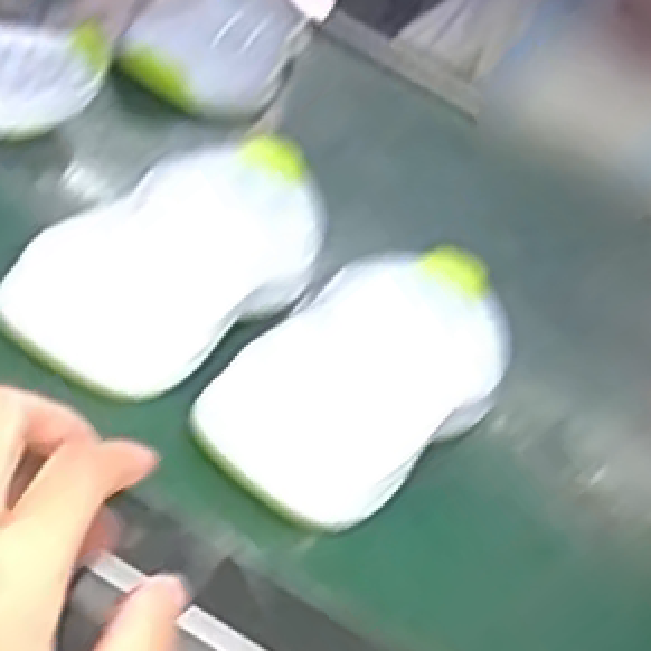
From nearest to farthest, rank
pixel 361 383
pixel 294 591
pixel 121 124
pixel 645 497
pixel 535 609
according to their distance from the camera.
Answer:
pixel 294 591
pixel 535 609
pixel 361 383
pixel 645 497
pixel 121 124

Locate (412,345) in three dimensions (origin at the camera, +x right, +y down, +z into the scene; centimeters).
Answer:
(3.6, 0.9, 53.6)

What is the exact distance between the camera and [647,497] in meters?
0.56

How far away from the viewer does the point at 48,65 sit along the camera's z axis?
0.63 metres

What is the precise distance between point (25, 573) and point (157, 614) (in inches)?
1.91

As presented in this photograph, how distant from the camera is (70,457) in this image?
0.33 meters

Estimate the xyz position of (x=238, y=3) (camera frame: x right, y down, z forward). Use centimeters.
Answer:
(-5.9, -21.3, 85.8)

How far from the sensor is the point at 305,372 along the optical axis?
476 millimetres

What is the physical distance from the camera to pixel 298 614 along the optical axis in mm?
376

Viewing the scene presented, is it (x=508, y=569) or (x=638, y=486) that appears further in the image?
(x=638, y=486)

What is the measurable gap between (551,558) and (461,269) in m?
0.18

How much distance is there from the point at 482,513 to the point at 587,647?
64 mm

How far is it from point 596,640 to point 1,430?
0.760ft

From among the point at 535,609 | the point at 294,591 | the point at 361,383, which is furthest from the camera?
the point at 361,383

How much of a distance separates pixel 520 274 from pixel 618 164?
0.73 metres

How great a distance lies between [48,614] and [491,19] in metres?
1.25

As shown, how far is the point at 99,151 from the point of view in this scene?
64.1 centimetres

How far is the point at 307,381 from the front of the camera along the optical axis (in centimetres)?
47.4

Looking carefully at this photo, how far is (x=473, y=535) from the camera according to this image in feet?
1.52

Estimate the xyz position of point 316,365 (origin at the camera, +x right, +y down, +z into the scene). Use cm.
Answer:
(-0.4, 1.6, 48.3)

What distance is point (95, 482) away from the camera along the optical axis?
32.7cm

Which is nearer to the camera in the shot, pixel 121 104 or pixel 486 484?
pixel 486 484
